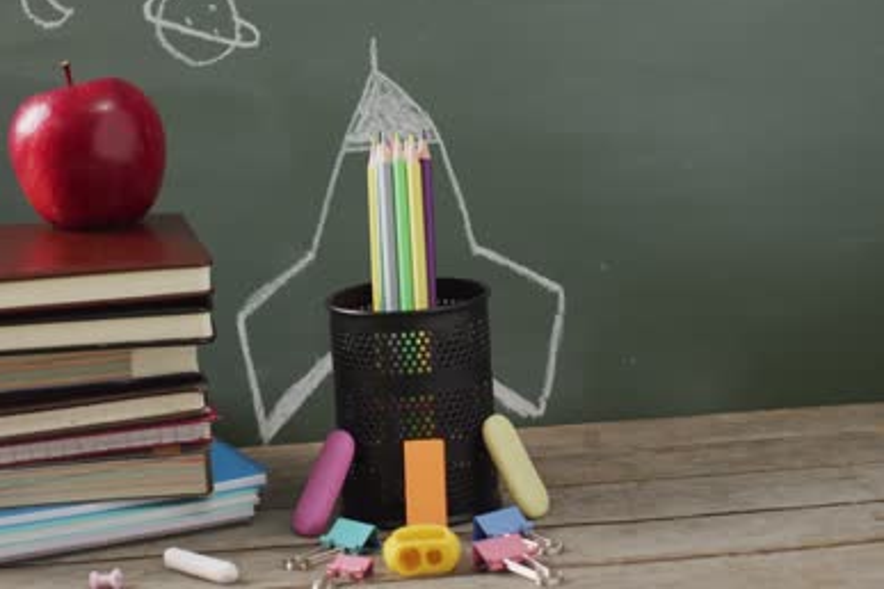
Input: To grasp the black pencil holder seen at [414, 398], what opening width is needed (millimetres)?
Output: 72 millimetres.
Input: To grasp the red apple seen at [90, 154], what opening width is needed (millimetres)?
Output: 76 millimetres.
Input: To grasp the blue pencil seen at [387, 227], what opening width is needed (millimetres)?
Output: 7 millimetres.
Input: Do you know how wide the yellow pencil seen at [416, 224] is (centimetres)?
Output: 0.6 centimetres.
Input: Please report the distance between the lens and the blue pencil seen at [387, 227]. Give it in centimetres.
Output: 110.4 centimetres.
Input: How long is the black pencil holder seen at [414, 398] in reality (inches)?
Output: 4.5 inches.
